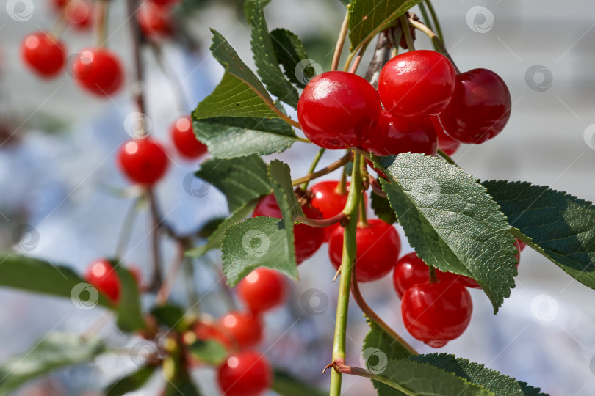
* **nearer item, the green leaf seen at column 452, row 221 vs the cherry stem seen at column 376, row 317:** the green leaf
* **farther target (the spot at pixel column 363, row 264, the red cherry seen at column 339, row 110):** the spot at pixel column 363, row 264
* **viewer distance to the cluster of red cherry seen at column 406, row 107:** 8.6 in
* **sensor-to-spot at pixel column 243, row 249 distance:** 8.0 in
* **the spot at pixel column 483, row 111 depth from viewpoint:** 9.1 in
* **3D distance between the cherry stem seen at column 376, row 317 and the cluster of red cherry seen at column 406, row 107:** 2.4 in
